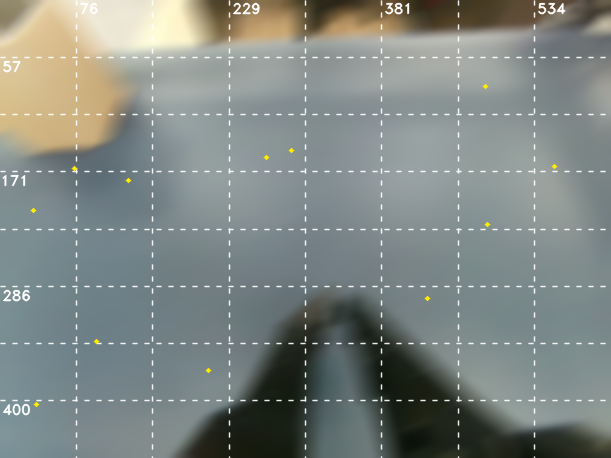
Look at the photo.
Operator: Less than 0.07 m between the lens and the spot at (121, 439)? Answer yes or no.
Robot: No
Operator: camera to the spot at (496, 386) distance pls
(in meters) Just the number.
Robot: 0.136
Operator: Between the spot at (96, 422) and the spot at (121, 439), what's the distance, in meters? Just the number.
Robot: 0.020
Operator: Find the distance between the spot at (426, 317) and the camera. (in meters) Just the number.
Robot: 0.152
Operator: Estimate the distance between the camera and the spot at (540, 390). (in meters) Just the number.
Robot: 0.134
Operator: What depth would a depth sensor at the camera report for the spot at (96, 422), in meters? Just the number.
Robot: 0.139
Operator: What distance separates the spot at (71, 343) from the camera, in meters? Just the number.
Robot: 0.157
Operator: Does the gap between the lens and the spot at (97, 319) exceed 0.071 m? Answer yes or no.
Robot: Yes
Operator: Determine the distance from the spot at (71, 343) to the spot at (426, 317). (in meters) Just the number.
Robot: 0.238
